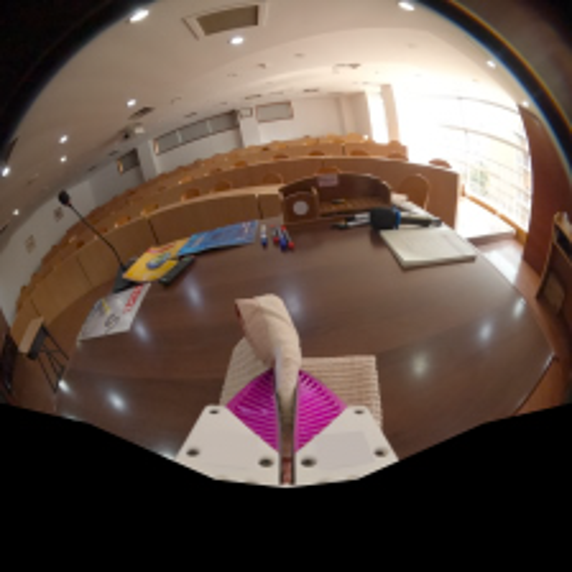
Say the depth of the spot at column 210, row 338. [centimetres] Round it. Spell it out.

forty centimetres

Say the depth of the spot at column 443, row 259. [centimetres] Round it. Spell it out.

forty-five centimetres

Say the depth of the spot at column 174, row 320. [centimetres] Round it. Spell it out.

forty-six centimetres

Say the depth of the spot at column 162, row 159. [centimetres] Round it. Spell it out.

five hundred seventy-two centimetres

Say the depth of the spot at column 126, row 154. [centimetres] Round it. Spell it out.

five hundred three centimetres

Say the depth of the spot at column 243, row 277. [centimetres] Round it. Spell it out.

fifty-four centimetres

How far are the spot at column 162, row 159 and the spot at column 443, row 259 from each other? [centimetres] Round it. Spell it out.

eight hundred ten centimetres

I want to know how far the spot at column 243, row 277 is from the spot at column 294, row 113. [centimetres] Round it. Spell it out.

six hundred eighty-one centimetres

